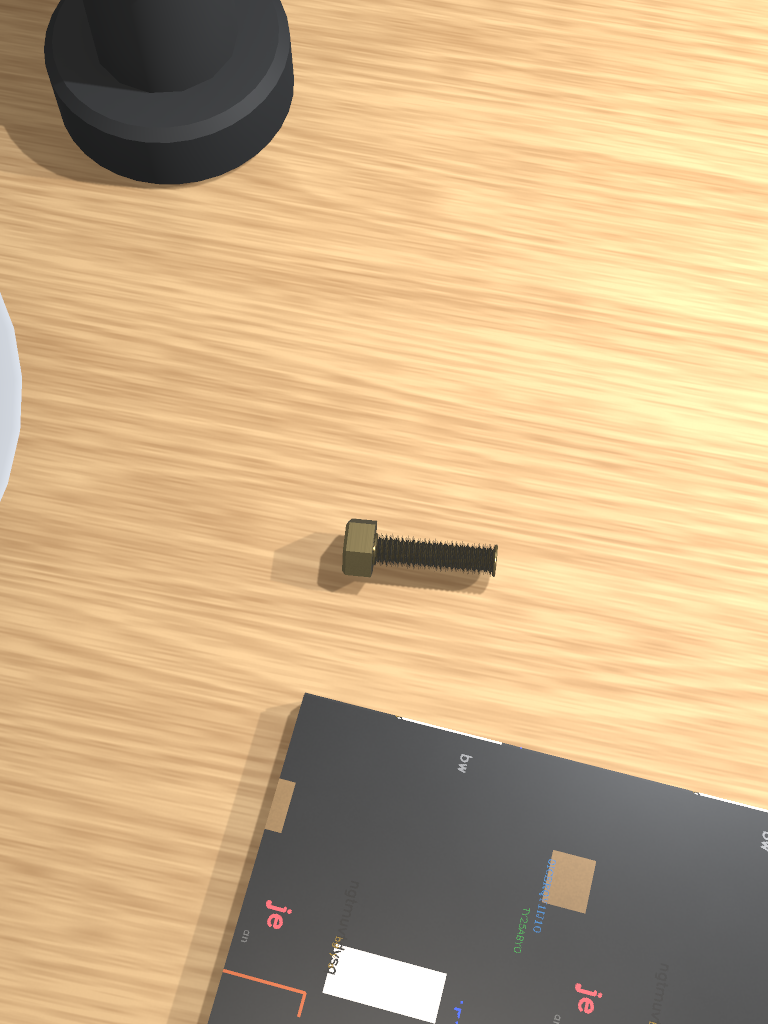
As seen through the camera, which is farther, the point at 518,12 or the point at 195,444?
the point at 518,12

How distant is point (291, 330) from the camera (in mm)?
589

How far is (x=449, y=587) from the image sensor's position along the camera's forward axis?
1.799 feet

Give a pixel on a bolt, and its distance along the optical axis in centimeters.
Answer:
(379, 549), 54.0 centimeters

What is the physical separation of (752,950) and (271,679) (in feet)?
0.595

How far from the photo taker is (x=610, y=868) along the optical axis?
499mm

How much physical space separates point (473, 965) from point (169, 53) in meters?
0.341

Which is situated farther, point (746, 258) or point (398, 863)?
point (746, 258)

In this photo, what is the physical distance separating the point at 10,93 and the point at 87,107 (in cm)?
6.3

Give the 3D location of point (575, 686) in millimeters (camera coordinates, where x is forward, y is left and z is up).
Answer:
(534, -66, -60)

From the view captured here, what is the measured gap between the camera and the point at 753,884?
0.497 meters

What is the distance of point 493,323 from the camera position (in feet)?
1.936

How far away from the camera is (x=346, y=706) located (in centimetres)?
52.1

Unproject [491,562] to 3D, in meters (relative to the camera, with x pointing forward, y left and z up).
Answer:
(0.538, -0.037, -0.018)

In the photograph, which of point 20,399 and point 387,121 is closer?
point 20,399

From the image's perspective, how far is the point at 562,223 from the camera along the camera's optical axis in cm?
60.7

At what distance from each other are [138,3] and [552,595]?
255 mm

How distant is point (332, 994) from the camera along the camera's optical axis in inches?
19.08
